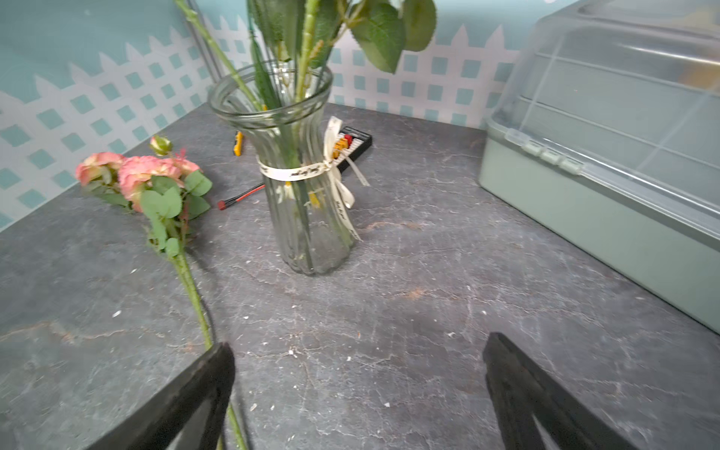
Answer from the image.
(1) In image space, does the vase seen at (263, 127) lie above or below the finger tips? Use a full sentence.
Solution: In the picture, the vase seen at (263, 127) is above the finger tips.
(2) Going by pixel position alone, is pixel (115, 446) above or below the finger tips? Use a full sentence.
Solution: Pixel (115, 446) appears below the finger tips in the frame.
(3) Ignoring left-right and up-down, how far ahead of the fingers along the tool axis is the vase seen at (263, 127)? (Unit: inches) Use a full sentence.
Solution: The gripper's remaining advance to be level with the vase seen at (263, 127) is 5.4 in.
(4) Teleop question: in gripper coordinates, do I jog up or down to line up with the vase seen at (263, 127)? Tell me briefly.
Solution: The gripper should go up.
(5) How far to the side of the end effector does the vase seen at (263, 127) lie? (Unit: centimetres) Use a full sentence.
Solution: In the left-right direction, the vase seen at (263, 127) is displaced from the claw by 7.1 cm left.
